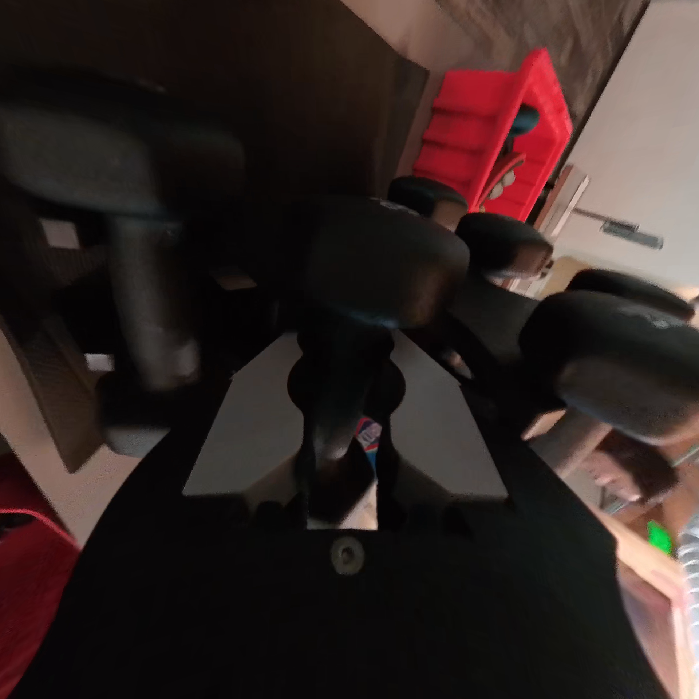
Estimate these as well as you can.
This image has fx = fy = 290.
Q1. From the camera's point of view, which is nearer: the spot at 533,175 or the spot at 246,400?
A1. The spot at 246,400

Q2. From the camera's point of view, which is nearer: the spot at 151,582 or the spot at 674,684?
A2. The spot at 151,582

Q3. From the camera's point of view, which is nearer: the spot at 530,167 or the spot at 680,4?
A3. The spot at 530,167

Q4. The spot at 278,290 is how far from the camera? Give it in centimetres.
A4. 9.4 cm

